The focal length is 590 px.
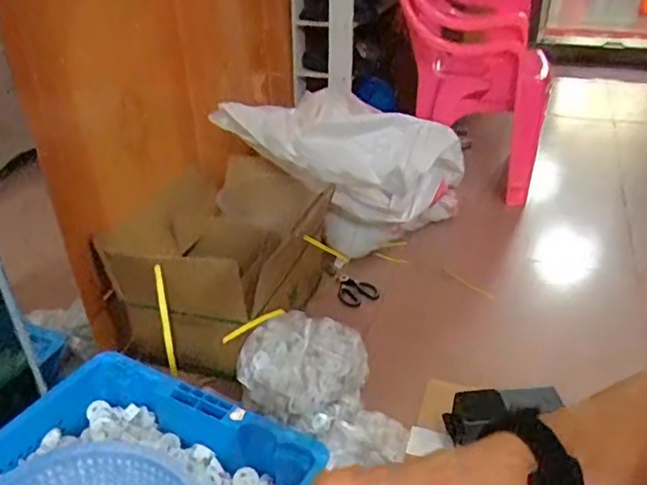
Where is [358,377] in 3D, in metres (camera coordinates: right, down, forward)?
(0.064, 0.245, 1.076)

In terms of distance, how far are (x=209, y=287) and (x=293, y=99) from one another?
2.934 feet

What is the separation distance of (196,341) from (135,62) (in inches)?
22.20

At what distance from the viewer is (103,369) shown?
83.9 cm

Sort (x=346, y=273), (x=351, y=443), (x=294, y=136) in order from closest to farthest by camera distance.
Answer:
1. (x=351, y=443)
2. (x=294, y=136)
3. (x=346, y=273)

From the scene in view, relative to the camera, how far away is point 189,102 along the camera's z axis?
1.226 m

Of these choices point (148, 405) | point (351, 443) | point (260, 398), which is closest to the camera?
point (148, 405)

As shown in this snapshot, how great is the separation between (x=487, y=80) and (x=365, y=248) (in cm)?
52.9

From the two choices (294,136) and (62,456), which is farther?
(294,136)

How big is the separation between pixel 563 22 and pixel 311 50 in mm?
1150

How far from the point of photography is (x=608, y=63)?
231.7 centimetres

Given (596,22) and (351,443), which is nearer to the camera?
(351,443)

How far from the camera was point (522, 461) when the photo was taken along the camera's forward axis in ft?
0.971

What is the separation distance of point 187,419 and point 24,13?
0.798 m

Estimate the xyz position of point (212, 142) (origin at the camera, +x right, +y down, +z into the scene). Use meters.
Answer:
(-0.236, -0.211, 1.255)

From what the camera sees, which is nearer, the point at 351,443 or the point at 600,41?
the point at 351,443

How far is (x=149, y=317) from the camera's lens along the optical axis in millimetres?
1150

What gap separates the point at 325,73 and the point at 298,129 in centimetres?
60.0

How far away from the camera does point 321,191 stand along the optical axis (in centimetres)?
130.4

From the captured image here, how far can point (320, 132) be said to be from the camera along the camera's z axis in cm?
115.9

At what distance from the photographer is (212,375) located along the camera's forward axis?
1.181 metres

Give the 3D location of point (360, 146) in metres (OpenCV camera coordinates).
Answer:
(0.074, -0.193, 1.195)

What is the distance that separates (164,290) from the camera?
1.080 meters
